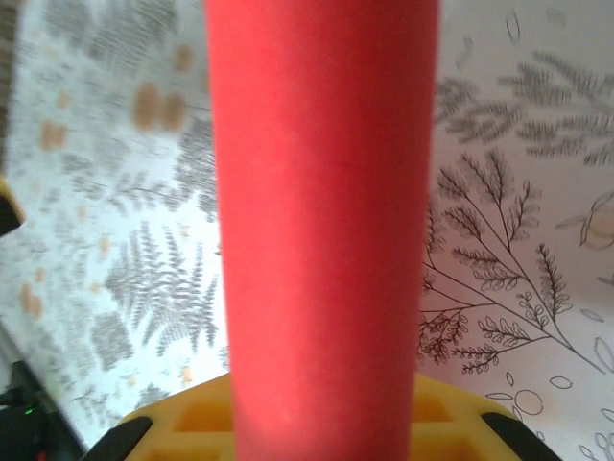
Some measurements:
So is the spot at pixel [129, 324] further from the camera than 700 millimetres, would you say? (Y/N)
N
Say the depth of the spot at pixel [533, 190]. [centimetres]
Measured from the camera, the spot at pixel [533, 190] is 13.8 centimetres away.
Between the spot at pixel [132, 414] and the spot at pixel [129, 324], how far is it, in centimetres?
The straight-line distance between the spot at pixel [129, 324] and the spot at pixel [132, 414] is 27.8 centimetres.
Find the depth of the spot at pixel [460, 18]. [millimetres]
The depth of the spot at pixel [460, 18] is 154 millimetres.
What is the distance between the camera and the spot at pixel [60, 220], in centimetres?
The depth of the spot at pixel [60, 220] is 40.2 centimetres.
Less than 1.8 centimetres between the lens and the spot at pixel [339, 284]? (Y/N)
N
